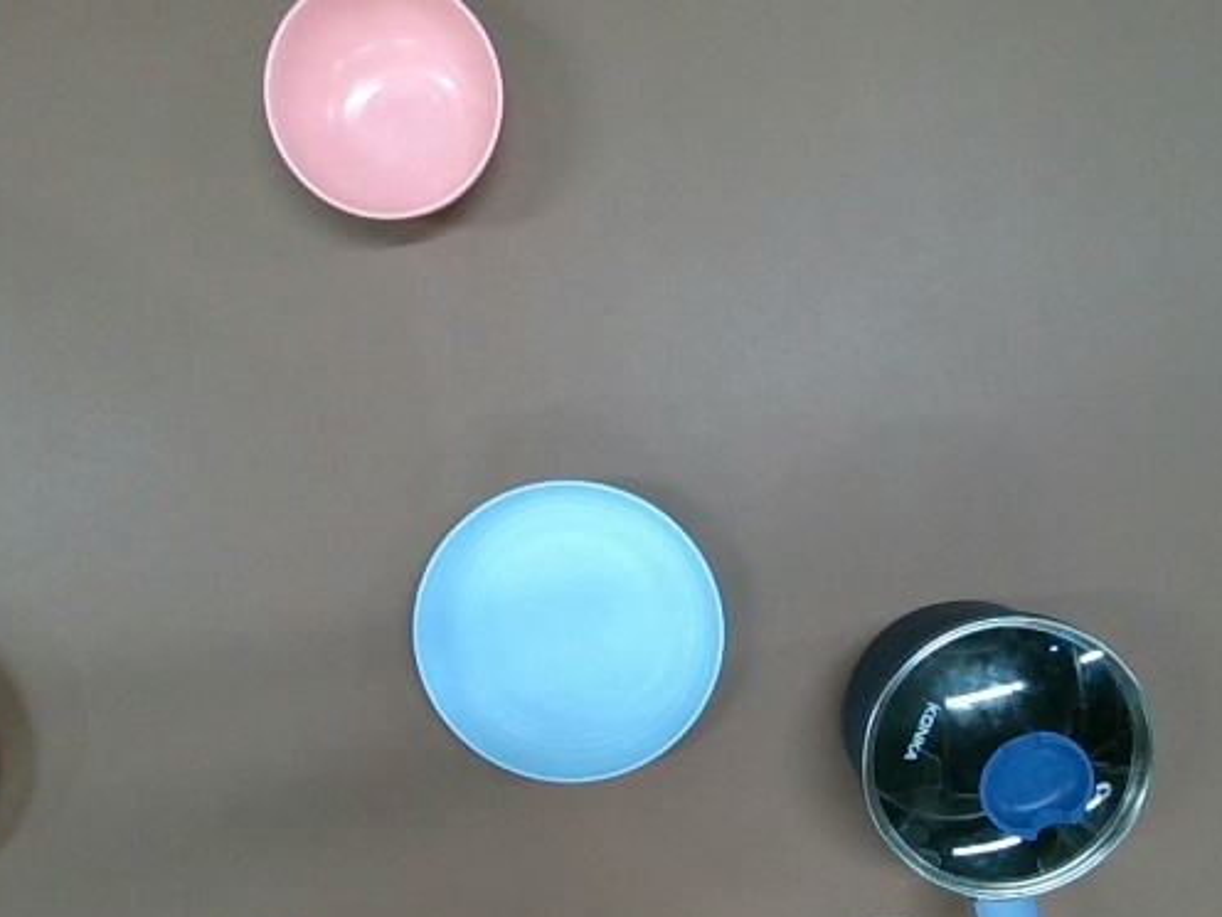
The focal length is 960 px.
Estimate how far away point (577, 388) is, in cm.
61.3
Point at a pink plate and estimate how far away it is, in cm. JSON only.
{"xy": [383, 87], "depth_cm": 58.0}
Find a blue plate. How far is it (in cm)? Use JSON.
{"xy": [570, 617], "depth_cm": 63.2}
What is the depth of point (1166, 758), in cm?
64.4
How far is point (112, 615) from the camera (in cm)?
63.6
